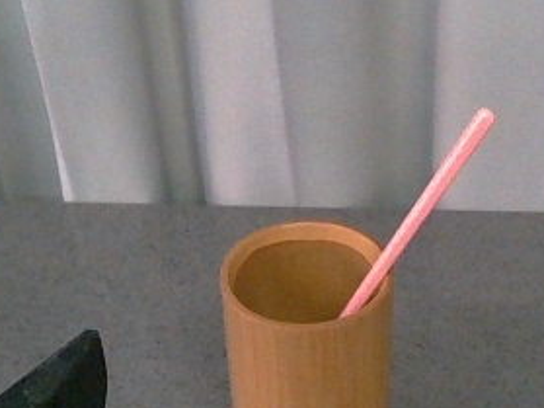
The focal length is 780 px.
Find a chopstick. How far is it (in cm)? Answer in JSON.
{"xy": [420, 209], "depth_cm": 33.5}
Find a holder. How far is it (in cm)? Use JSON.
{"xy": [305, 371], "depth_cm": 33.6}
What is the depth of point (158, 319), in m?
0.530
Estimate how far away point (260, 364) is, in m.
0.343
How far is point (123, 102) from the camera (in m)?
0.622
